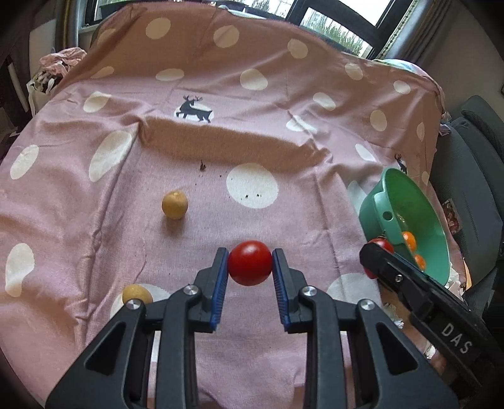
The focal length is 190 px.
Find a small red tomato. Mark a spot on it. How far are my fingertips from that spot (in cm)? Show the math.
Where the fingertips would meet: pixel (252, 256), depth ≈ 13.1 cm
Small red tomato: pixel (251, 260), depth ≈ 11.0 cm
Ahead = object depth - fingertip depth = 11.0 - 13.1 = -2.1 cm
Right of the fingertips ≈ -0.1 cm
Down from the fingertips ≈ -0.3 cm
Straight-line distance = sqrt(ahead^2 + right^2 + down^2) = sqrt((-2.1)^2 + (-0.1)^2 + (-0.3)^2) = 2.1 cm
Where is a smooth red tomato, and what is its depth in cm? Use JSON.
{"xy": [384, 243], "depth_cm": 12.0}
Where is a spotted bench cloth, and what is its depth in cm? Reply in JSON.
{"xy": [294, 125], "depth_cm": 33.2}
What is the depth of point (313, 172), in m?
0.26
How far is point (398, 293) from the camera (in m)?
0.08
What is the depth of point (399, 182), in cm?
26.9
